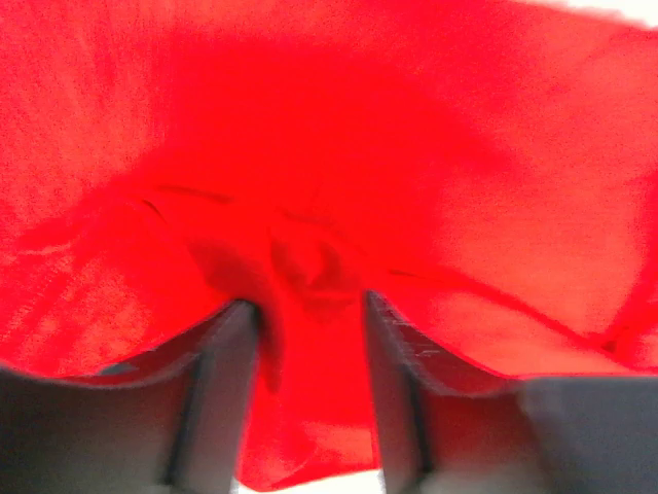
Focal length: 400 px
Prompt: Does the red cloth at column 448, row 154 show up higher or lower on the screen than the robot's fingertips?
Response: The red cloth at column 448, row 154 is higher in the image.

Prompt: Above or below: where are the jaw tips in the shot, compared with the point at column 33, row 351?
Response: In the shot, the jaw tips are above the point at column 33, row 351.

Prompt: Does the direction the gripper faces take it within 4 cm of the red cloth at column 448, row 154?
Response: no

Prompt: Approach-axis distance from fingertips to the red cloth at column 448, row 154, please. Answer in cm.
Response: Close to 6.5 cm.

